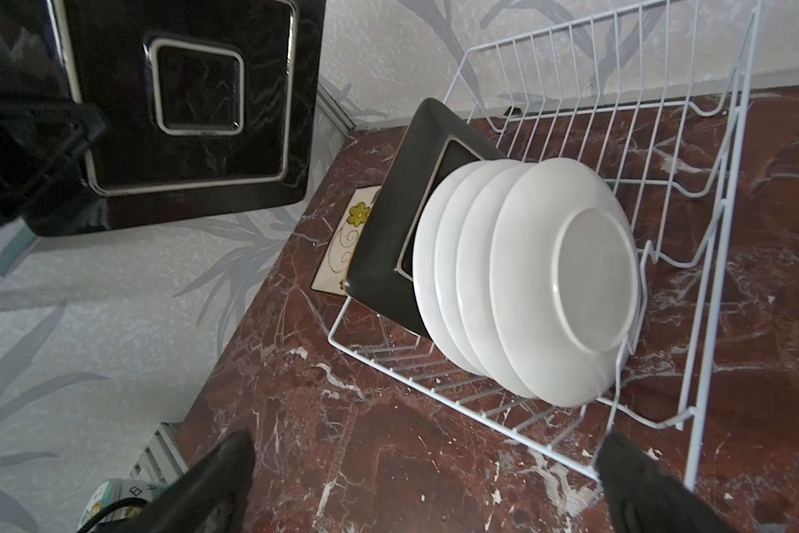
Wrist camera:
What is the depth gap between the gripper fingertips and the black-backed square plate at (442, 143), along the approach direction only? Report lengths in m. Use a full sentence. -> The gripper's remaining advance to be level with the black-backed square plate at (442, 143) is 0.272 m.
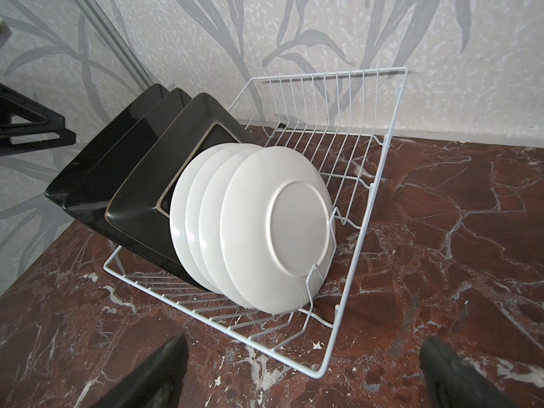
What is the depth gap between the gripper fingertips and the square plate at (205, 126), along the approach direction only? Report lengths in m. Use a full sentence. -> The gripper's remaining advance to be level with the square plate at (205, 126) is 0.268 m.
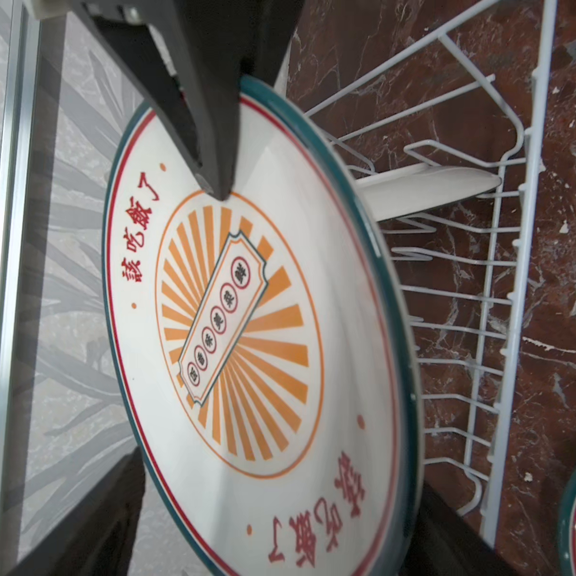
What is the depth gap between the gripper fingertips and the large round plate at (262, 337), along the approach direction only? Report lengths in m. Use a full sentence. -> The gripper's remaining advance to be level with the large round plate at (262, 337) is 0.045 m.
